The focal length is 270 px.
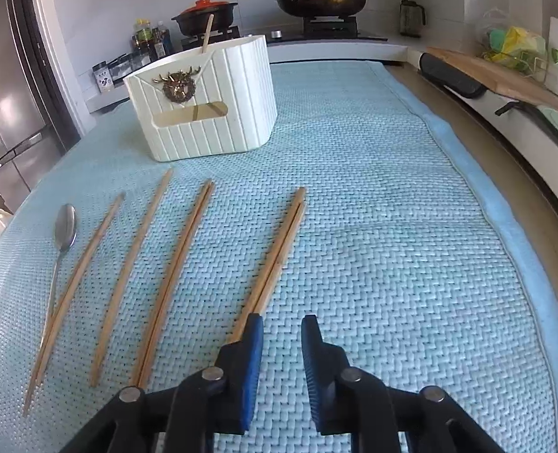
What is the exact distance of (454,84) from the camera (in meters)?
0.36

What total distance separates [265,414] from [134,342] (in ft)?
0.33

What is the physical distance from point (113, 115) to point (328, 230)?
2.355 feet

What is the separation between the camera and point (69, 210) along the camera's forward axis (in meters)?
0.25

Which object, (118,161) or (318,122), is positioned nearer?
(318,122)

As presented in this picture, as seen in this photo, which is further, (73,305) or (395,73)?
(395,73)

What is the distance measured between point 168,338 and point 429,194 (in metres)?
0.24

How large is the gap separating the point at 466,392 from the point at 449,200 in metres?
0.17

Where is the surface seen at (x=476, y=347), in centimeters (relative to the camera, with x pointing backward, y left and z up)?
(-12.0, -11.9, -7.0)

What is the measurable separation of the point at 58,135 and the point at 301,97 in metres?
0.89

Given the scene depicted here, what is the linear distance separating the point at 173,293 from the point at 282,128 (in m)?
0.25

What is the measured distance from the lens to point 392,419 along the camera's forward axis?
5.1 cm

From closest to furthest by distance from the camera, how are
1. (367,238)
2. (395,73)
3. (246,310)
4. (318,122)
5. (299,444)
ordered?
(299,444)
(246,310)
(367,238)
(318,122)
(395,73)

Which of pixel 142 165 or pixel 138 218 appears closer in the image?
pixel 138 218

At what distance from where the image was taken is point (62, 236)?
0.24 metres

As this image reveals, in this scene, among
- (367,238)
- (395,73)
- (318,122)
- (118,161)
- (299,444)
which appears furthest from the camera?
(395,73)

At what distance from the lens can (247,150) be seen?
30.5 centimetres

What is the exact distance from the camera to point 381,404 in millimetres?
58

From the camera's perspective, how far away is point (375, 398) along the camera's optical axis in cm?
6.1

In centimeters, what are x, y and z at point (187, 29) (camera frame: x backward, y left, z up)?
(-75.8, 32.9, 72.5)

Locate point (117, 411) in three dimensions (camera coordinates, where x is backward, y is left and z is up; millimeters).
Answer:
(-52, 45, -49)

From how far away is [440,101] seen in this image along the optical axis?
395 millimetres

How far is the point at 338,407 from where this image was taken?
6.4cm
